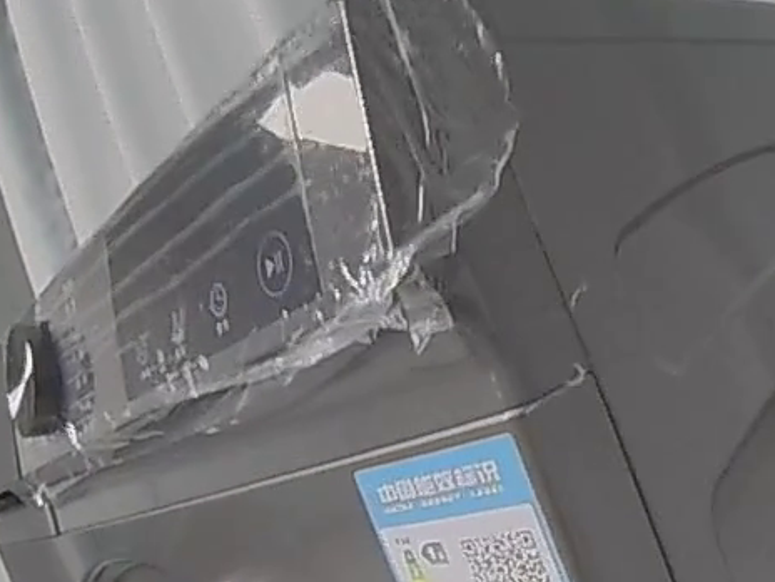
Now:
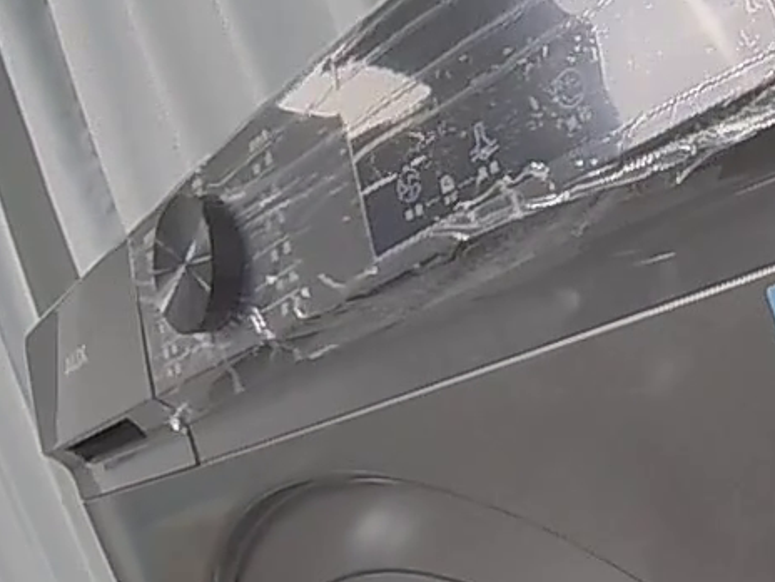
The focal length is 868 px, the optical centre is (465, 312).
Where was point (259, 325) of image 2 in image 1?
[73, 437]
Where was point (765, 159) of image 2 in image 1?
[338, 376]
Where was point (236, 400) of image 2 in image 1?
[73, 489]
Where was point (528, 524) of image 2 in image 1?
out of view
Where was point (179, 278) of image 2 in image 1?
[22, 389]
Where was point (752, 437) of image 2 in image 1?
out of view
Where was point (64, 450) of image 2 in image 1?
out of view
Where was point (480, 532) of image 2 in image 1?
out of view
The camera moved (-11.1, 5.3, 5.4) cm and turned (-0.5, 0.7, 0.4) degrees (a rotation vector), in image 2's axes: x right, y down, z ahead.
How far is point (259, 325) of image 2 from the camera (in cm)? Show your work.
Same point in image 1: (73, 437)
Lens distortion: too large to triangulate
Depth by eye ≈ 33.8 cm
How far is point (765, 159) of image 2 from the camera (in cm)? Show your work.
Same point in image 1: (338, 376)
Lens distortion: too large to triangulate
Depth by eye ≈ 19.8 cm
